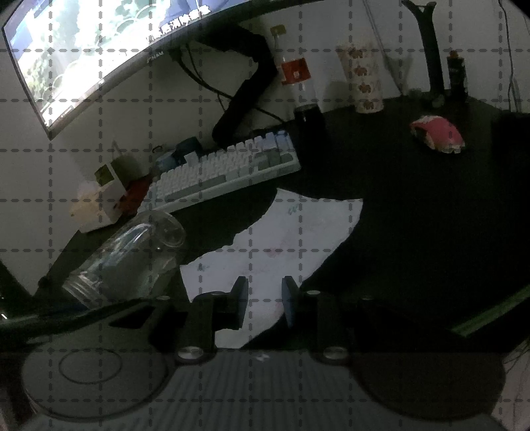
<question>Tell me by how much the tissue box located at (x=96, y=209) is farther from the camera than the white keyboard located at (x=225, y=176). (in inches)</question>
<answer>2.6 in</answer>
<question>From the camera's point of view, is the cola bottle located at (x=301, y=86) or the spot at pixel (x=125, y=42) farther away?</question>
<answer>the cola bottle located at (x=301, y=86)</answer>
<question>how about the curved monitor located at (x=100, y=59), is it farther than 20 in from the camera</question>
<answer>no</answer>
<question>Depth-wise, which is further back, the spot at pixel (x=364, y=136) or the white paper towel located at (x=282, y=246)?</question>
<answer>the spot at pixel (x=364, y=136)</answer>
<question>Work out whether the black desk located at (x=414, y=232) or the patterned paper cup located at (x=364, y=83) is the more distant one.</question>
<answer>the patterned paper cup</answer>
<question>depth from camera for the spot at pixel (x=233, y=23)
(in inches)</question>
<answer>10.9 in</answer>
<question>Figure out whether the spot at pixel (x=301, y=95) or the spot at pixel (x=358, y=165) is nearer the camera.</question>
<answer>the spot at pixel (x=358, y=165)</answer>
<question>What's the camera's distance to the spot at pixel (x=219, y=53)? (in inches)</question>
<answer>19.5 in</answer>
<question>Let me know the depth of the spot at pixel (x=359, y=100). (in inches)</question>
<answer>17.7 in</answer>
